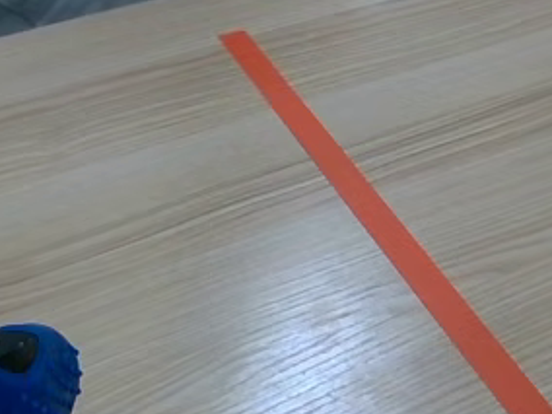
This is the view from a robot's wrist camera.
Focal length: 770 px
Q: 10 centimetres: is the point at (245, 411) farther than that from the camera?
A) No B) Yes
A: B
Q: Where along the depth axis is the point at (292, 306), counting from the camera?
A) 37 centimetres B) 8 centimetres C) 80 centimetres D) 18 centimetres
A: A
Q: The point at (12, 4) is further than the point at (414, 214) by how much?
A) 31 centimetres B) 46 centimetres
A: A
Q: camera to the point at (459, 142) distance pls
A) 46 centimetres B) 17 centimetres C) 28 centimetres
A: A
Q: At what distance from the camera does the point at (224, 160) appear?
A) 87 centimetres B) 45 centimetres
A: B
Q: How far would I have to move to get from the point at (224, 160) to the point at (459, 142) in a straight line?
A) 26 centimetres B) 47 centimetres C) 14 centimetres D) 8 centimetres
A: C
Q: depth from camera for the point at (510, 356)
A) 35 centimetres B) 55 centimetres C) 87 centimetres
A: A
